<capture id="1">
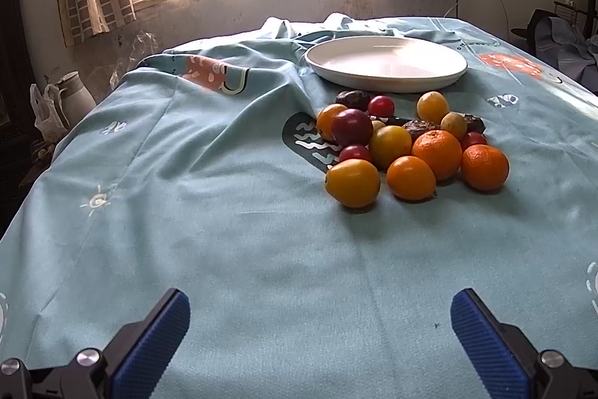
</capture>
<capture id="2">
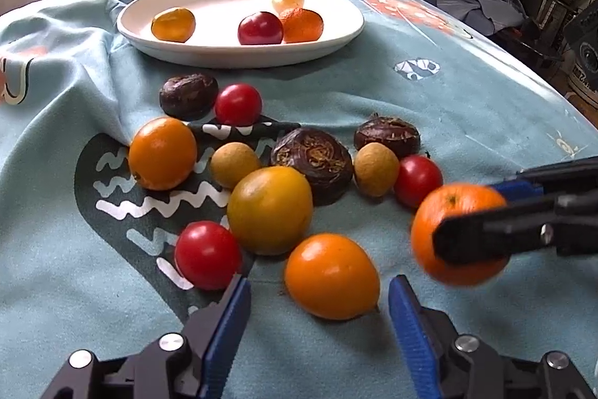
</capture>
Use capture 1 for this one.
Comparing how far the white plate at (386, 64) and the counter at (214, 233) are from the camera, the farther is the white plate.
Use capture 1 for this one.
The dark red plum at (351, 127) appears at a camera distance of twenty-nine centimetres.
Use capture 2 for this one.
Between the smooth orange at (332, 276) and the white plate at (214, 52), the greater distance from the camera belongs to the white plate.
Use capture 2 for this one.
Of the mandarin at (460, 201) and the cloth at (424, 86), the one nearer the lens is the mandarin.
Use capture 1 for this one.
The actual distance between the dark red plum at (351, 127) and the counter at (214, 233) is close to fifteen centimetres.
